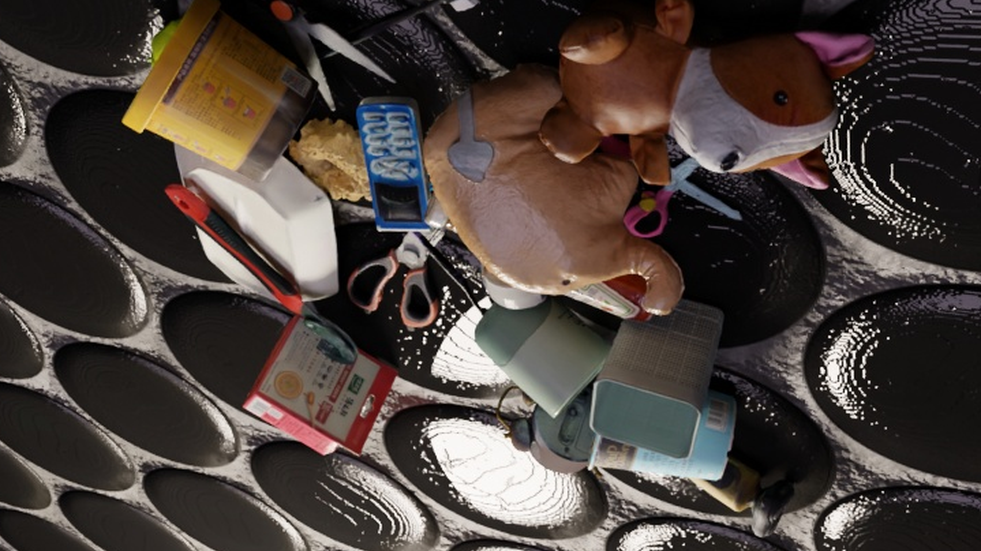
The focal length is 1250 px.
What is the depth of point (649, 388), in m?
1.025
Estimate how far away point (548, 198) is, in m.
0.908
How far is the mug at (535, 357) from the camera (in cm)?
112.8
